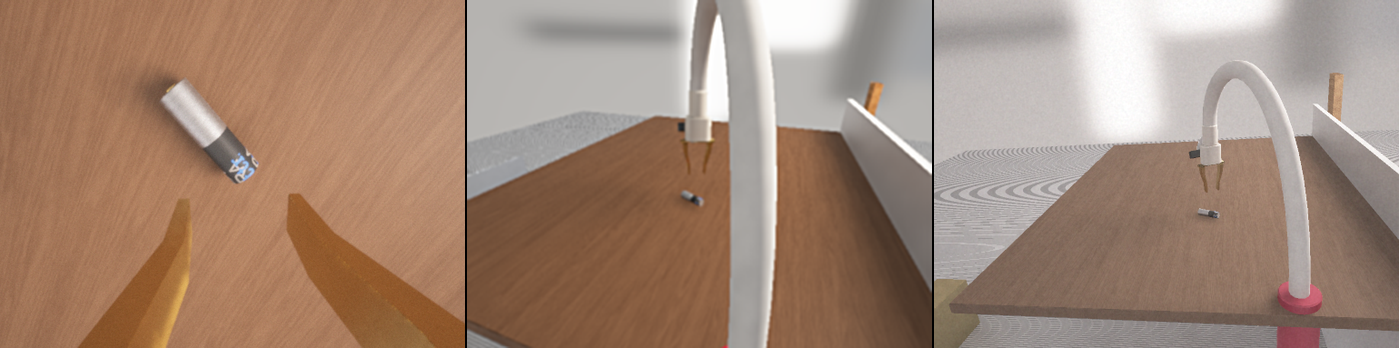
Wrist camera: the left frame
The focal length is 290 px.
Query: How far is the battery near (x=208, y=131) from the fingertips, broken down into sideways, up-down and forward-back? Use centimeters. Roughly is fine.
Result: Left 1 cm, up 2 cm, forward 7 cm.
